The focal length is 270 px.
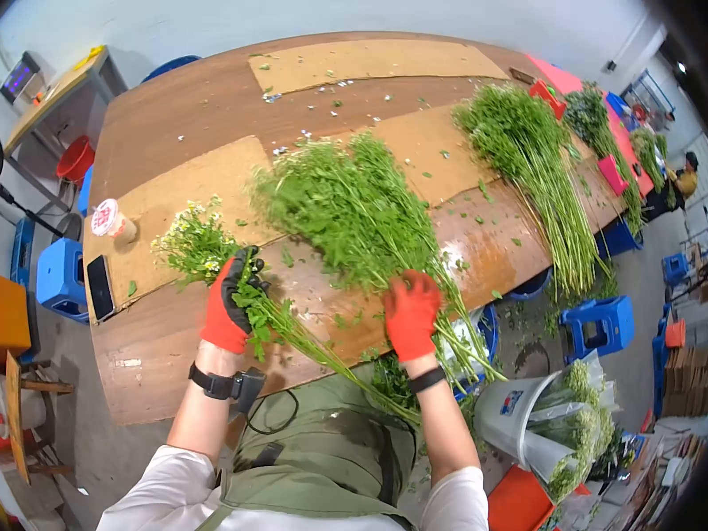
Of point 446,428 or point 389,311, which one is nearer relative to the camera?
point 446,428

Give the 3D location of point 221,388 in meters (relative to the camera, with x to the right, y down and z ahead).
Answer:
(-0.175, 0.167, 0.306)

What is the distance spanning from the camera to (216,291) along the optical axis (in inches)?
13.20

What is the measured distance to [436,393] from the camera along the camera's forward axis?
0.385 m

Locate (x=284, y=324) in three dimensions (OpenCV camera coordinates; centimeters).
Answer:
(-10.6, 9.1, 39.8)

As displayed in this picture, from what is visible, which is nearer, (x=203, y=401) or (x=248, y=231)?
(x=203, y=401)

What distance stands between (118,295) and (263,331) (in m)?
0.418

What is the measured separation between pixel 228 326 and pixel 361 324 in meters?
0.283

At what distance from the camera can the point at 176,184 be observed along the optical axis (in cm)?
54.2

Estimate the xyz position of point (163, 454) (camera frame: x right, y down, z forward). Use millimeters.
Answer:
(-245, 252, 225)

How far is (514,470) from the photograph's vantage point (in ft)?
3.485

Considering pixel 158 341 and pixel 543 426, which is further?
pixel 543 426

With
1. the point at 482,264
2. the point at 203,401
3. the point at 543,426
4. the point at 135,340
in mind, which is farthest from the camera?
the point at 543,426

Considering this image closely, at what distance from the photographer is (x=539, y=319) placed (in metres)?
1.434

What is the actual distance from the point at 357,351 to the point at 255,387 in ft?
0.774

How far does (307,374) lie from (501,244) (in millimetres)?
573

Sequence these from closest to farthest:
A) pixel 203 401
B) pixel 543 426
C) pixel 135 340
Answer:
pixel 203 401 < pixel 135 340 < pixel 543 426

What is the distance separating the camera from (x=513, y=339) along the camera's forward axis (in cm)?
137.6

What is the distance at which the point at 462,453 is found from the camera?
316mm

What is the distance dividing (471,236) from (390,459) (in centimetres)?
54.5

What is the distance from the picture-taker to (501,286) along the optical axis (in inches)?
24.32

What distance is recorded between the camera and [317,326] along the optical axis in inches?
20.61

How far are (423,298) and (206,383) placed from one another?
35.9cm
